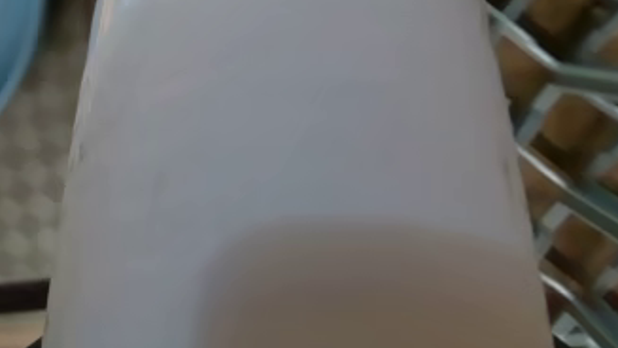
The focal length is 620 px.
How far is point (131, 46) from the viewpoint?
0.077 m

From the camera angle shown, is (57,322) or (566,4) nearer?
(57,322)

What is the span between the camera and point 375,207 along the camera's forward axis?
0.064 metres

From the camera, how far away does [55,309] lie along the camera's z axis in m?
0.071

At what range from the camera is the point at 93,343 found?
0.207 feet

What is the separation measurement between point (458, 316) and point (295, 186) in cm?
2.1

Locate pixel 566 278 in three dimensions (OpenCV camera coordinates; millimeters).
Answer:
(116, 47, 287)

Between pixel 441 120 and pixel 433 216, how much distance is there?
0.042 feet

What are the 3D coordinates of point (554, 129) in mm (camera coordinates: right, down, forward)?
(107, -20, 273)

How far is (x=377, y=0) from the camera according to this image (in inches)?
2.99

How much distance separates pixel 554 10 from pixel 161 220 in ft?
0.799

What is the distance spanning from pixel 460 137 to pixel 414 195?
12 millimetres

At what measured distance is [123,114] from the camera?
73 mm

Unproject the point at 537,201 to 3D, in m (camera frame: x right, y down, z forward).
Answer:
(0.101, 0.012, 0.278)

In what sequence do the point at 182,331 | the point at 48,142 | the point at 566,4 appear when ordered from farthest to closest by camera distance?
the point at 48,142
the point at 566,4
the point at 182,331

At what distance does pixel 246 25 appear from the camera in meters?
0.071

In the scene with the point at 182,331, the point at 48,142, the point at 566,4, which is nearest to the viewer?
the point at 182,331

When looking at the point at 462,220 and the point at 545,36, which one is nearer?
the point at 462,220

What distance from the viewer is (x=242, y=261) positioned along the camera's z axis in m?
0.061

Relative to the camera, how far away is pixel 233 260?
0.061 meters

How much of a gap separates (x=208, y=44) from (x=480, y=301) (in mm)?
42

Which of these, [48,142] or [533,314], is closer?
[533,314]
